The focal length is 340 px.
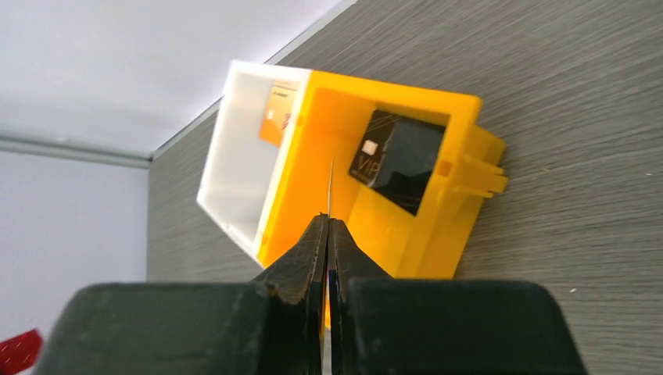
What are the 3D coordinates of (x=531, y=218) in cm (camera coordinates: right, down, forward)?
(11.7, 1.7, 19.9)

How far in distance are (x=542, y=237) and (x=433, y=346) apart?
0.20m

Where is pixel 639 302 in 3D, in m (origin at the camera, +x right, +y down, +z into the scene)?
(0.149, 0.055, 0.162)

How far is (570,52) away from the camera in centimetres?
19.3

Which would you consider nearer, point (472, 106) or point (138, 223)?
point (472, 106)

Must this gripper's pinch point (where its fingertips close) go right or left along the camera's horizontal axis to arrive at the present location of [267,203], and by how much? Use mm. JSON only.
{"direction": "left", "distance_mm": 45}

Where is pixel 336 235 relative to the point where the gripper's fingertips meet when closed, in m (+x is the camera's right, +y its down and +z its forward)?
(0.004, 0.000, -0.029)

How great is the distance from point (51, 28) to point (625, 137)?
48.8cm

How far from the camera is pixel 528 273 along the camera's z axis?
0.20 meters

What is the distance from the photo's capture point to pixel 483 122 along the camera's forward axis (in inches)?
8.80

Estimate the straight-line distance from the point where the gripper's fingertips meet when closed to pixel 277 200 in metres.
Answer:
0.10

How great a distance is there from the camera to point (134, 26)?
1.149 ft

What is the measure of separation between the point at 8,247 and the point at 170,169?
27.7 centimetres

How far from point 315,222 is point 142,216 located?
68.6 cm

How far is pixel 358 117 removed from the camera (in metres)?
0.25

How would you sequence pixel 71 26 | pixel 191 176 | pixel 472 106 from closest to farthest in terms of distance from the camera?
1. pixel 472 106
2. pixel 71 26
3. pixel 191 176

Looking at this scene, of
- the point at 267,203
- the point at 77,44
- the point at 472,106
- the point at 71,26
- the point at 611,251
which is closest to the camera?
the point at 472,106

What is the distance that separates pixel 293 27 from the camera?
0.38 metres

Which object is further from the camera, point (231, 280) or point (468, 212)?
point (231, 280)

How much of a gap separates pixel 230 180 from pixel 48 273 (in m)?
0.48

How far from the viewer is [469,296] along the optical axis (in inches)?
1.32

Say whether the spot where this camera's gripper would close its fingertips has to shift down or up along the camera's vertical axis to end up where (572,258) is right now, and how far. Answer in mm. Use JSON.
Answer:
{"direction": "down", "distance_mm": 21}

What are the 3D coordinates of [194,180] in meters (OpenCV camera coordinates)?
(-0.217, -0.013, 0.526)

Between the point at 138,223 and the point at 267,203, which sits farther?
the point at 138,223

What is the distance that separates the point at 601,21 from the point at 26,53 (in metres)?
0.53

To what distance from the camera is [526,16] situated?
211 mm

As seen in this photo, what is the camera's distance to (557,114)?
194 mm
